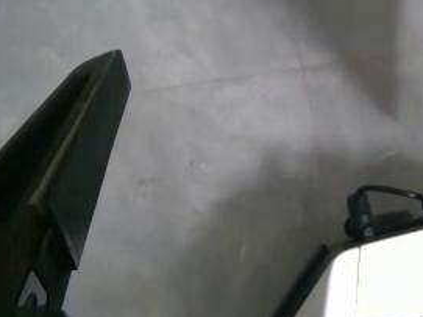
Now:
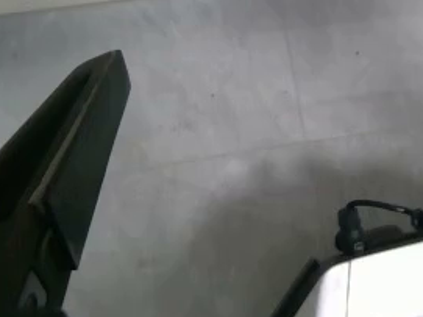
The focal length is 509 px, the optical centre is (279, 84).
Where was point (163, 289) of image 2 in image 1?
[164, 209]
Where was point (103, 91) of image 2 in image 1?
on the gripper
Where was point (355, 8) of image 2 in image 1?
out of view
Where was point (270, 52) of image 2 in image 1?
out of view
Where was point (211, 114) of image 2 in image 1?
[209, 42]
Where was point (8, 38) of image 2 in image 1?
out of view
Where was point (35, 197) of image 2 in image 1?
on the gripper
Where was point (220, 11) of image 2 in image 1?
out of view
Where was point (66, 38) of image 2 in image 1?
out of view
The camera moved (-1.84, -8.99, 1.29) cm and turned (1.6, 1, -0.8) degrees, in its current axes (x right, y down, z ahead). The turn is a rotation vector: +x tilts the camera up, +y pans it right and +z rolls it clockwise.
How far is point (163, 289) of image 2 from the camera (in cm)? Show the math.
In image 1: (164, 209)
Lens distortion: small
Without the rotation = (164, 209) rotated by (-1.6, -1, 0.8) degrees = (152, 223)
Shift in y = 223 − 289 = -66 px
Pixels from centre = 223 − 84 = 139 px
Depth = (focal length × move down − pixels from centre × move ahead) / shift = (509 × (-8.99) − 139 × 1.29) / (-66) = (-4575.91 − 179.31) / (-66) = -4755.22 / (-66) = 72.0 cm
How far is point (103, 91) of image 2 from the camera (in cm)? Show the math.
In image 1: it moves with the camera, so can't triangulate
Depth by eye ≈ 11.6 cm
